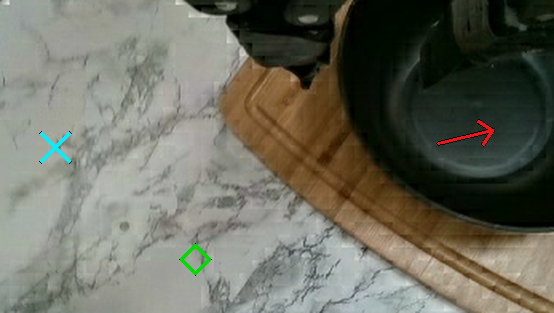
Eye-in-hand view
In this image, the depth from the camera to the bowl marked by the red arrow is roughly 29.9 centimeters.
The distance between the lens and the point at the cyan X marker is 35.4 centimeters.
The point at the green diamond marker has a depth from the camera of 31.9 centimeters.
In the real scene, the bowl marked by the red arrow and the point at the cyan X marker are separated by 29.5 centimeters, point to point.
